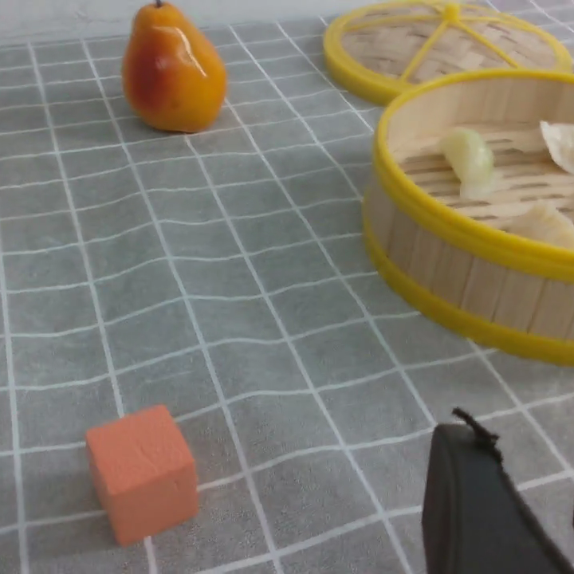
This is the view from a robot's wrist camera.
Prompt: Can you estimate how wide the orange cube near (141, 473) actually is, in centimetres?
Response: 3.9

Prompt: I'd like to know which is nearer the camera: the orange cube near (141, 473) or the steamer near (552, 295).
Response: orange cube

